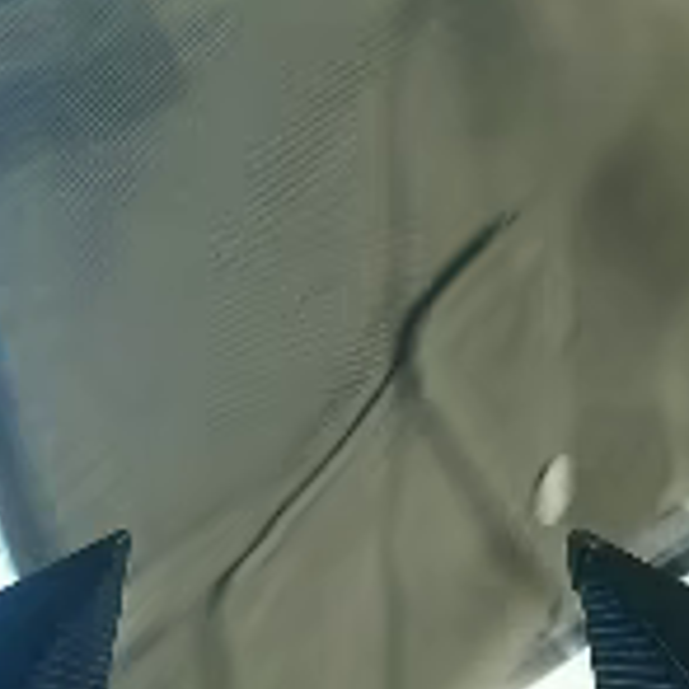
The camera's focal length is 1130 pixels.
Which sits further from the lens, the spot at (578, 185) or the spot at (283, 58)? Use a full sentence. Of the spot at (283, 58) and the spot at (578, 185), the more remote from the camera is the spot at (578, 185).
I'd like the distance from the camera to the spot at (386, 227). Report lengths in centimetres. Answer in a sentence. The distance from the camera to the spot at (386, 227) comes out to 32.3 centimeters.
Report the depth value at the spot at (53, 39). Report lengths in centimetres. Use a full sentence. The spot at (53, 39) has a depth from the camera of 25.1 centimeters.
